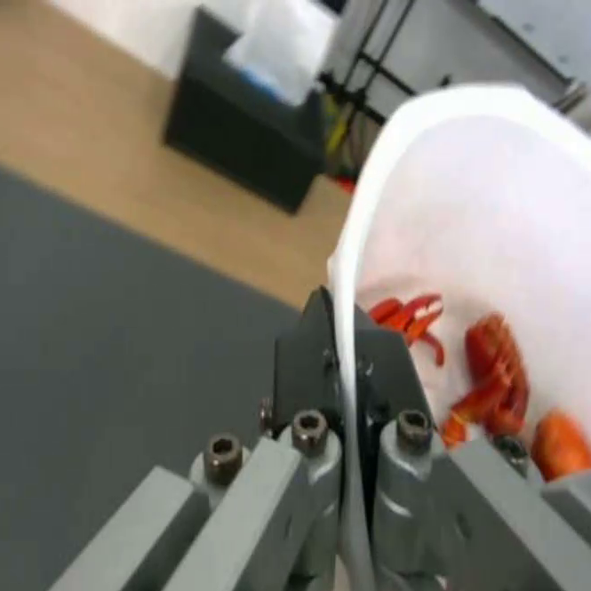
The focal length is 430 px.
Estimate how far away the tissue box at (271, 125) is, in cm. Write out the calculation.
Actual size: about 19.5 cm
Opposite edges: (181, 74), (323, 154)
Size in pixels = sqrt((323 - 181)^2 + (154 - 74)^2) = 163 px
Distance from the camera = focal length * actual size / size in pixels = 430 * 19.5 / 163 = 51.4 cm
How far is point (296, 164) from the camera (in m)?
0.585
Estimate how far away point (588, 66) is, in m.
2.756
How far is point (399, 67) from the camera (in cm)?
285.5
